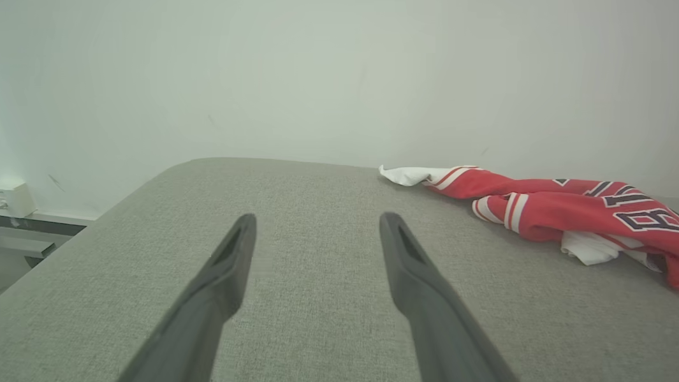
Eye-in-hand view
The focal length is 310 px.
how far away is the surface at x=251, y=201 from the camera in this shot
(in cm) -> Its depth is about 37.3 centimetres.
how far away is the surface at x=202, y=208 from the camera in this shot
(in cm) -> Its depth is about 35.7 centimetres.
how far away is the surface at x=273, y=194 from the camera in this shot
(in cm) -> Its depth is about 39.4 centimetres.
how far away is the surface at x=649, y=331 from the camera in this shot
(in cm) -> Its depth is about 24.6 centimetres.
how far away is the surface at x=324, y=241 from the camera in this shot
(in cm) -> Its depth is about 31.0 centimetres.
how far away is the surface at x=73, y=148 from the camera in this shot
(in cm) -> Its depth is about 68.2 centimetres.
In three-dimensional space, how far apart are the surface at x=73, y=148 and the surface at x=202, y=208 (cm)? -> My estimate is 58.8 centimetres.
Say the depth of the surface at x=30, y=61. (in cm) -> Approximately 60.7 centimetres.
